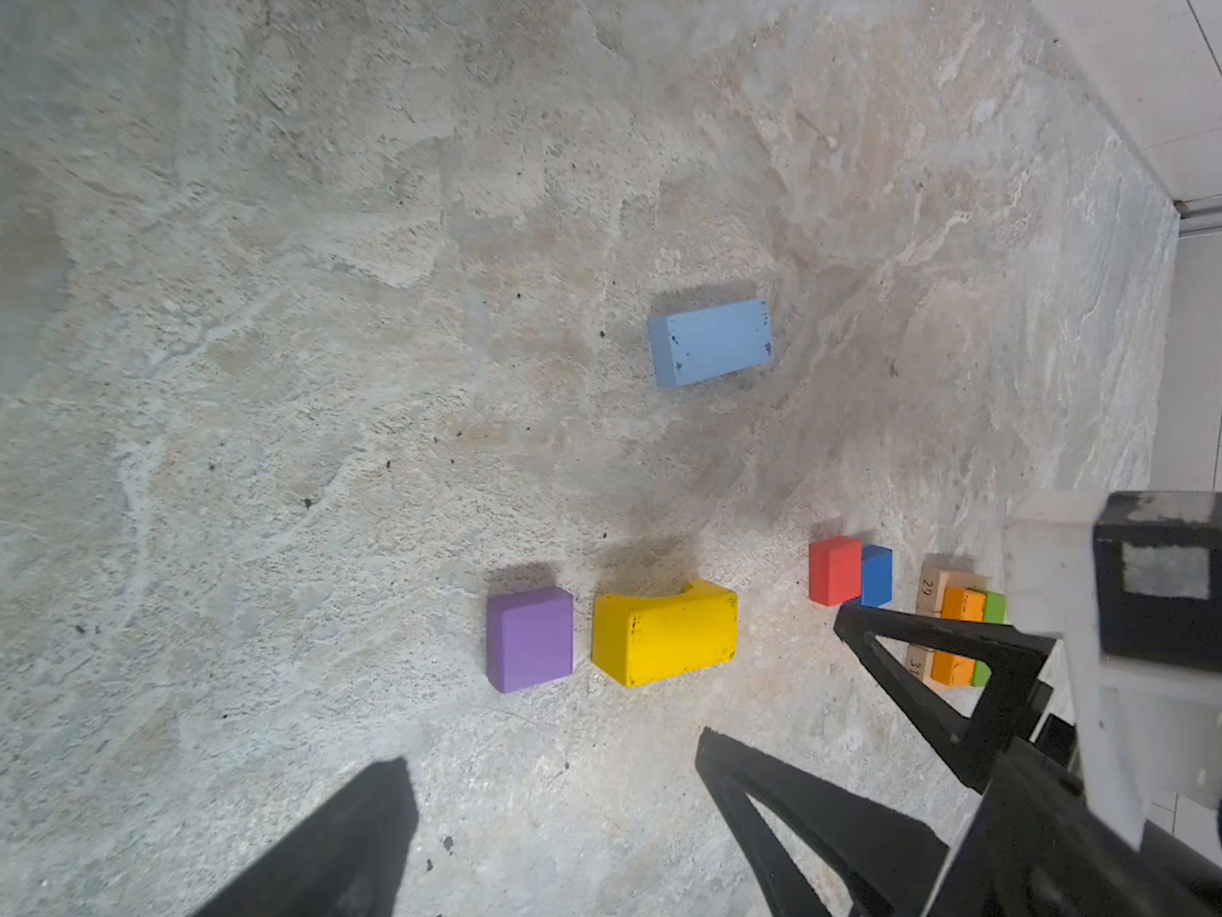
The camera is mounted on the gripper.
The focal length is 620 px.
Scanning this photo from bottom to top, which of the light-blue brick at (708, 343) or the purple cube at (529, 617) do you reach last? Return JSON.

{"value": "the light-blue brick"}

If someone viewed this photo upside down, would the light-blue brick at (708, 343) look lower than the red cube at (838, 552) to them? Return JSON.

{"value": "yes"}

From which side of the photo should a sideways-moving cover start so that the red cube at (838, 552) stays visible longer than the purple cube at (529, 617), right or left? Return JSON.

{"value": "left"}

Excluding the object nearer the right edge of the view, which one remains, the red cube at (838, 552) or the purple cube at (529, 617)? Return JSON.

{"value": "the purple cube"}

